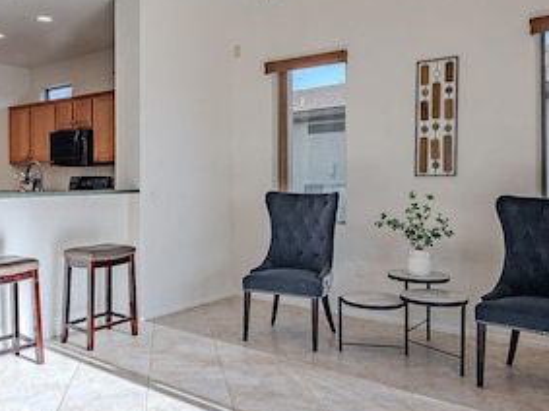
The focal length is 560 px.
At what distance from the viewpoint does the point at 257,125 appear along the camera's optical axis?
5.21 metres

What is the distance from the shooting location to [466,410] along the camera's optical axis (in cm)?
296

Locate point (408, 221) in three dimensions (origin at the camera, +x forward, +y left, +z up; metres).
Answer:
(4.39, -0.99, -0.11)

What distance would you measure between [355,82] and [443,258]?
1.55 m

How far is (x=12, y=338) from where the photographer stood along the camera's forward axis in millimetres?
3426

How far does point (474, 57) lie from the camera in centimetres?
414

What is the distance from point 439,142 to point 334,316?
161cm

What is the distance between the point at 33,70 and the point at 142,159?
3.89 meters

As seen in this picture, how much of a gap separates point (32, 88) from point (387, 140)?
200 inches

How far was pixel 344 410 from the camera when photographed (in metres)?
2.90

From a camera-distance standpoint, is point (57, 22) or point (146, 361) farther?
point (57, 22)

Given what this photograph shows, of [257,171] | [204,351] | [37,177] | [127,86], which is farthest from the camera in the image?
[37,177]

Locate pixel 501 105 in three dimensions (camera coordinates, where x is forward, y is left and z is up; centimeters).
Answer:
(407, -155, 71)

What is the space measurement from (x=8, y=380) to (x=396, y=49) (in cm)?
359

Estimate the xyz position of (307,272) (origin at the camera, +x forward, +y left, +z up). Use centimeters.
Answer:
(402, -21, -46)

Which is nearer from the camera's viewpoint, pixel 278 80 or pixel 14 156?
pixel 278 80

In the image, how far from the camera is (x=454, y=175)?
426 cm

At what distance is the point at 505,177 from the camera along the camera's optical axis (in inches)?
161

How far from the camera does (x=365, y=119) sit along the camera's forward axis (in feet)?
15.2

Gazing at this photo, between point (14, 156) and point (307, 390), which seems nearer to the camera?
point (307, 390)

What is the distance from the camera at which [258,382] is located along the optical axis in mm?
3219

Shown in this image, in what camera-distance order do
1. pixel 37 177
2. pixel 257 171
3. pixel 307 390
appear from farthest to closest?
pixel 37 177 → pixel 257 171 → pixel 307 390

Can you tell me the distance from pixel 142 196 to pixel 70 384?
1.70 metres
